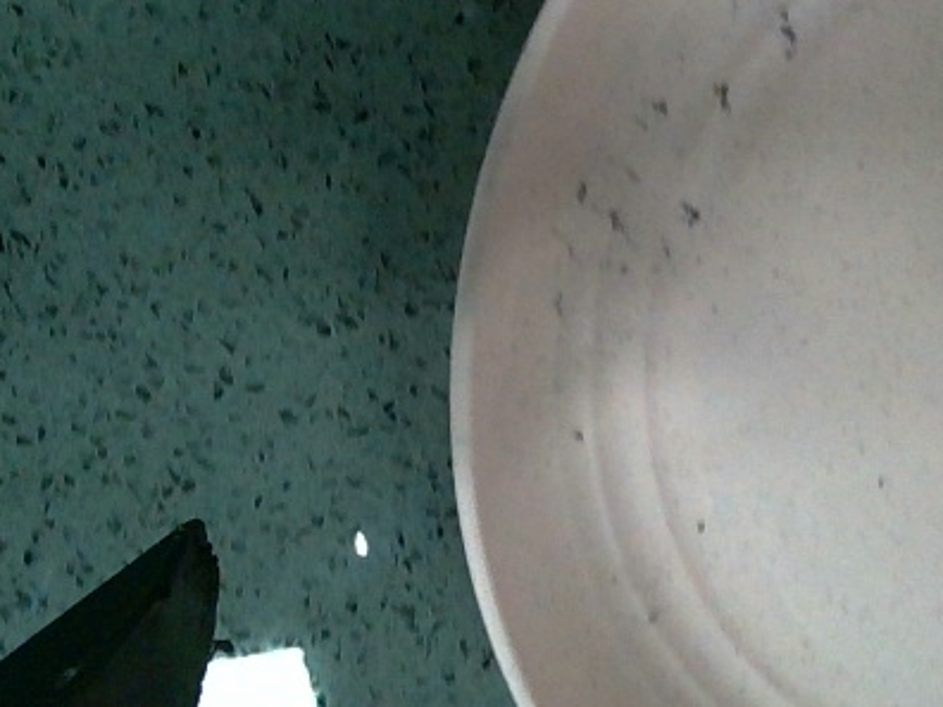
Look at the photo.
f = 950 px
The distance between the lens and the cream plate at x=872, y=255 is 15.1 centimetres.
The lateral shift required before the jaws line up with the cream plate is 4.7 centimetres right.
